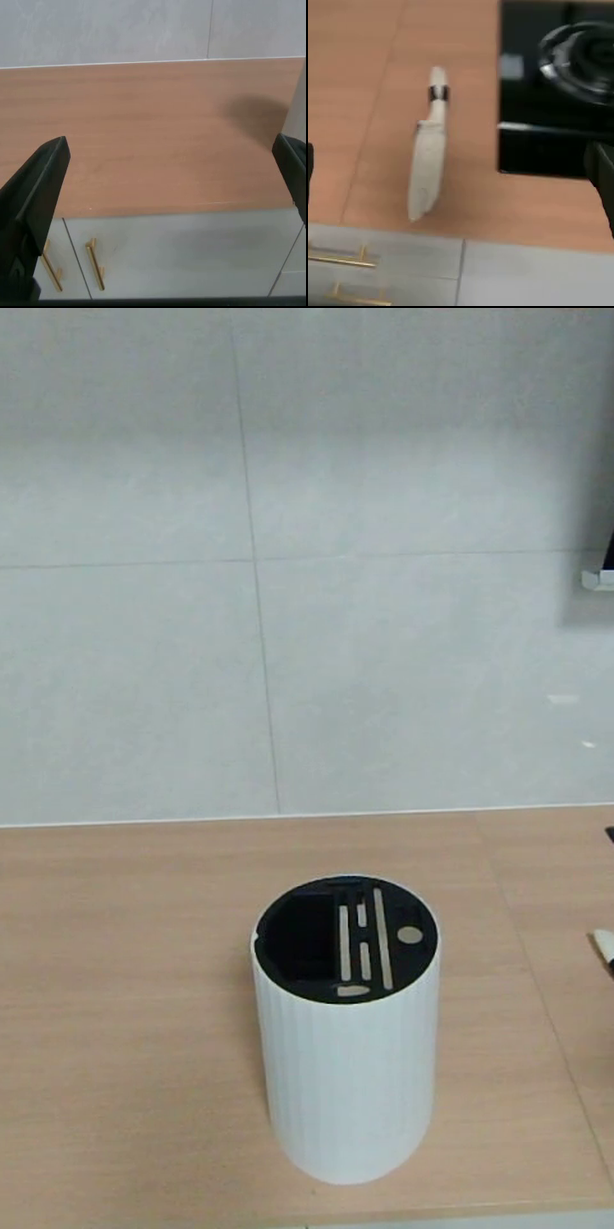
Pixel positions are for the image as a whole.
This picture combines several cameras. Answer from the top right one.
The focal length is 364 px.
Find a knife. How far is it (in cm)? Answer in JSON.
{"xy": [428, 143], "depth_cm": 47.9}
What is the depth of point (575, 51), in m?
0.569
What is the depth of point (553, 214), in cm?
43.6
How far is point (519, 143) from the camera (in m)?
0.489
